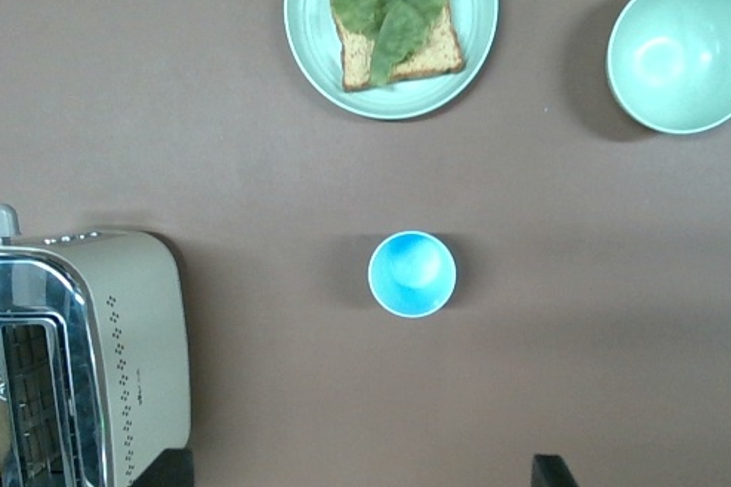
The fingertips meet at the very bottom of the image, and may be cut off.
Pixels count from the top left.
The approach-axis offset between the TCP and the toaster is 264 millimeters.
The blue cup at <413, 273> sits 424 millimeters from the gripper's fingertips.
The gripper is lined up with the toaster once it moves 234 millimeters left and 2 millimeters up.
